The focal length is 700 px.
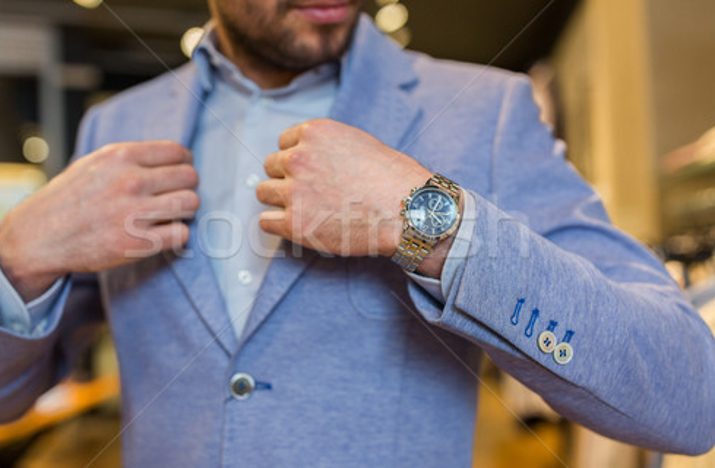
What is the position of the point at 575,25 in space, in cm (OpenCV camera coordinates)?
(213, -204, 698)

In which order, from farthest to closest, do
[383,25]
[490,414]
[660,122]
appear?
[383,25] > [490,414] > [660,122]

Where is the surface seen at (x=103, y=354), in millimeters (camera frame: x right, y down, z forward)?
(-2333, 1107, 6351)

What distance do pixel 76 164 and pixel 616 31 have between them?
323 cm

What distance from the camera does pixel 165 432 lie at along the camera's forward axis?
1014 millimetres

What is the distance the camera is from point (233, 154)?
3.69 ft

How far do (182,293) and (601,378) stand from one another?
58cm

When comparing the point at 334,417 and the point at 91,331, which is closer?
the point at 334,417

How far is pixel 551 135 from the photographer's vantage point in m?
1.07

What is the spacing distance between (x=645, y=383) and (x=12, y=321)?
2.79ft

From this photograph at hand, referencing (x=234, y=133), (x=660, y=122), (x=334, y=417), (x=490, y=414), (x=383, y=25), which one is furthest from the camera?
(x=383, y=25)

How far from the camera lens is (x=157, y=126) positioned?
116 cm

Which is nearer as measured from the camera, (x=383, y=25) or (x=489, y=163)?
(x=489, y=163)

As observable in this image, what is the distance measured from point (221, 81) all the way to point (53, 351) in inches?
21.5

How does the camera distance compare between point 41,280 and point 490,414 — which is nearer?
point 41,280

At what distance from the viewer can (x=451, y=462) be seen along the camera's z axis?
3.23 feet

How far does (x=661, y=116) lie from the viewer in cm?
314

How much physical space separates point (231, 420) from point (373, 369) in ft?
0.66

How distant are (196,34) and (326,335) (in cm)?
649

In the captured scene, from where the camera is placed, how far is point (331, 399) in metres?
0.95

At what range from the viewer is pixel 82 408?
354cm

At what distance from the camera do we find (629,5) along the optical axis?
10.9ft

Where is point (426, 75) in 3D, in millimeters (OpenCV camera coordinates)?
(108, -250, 1110)
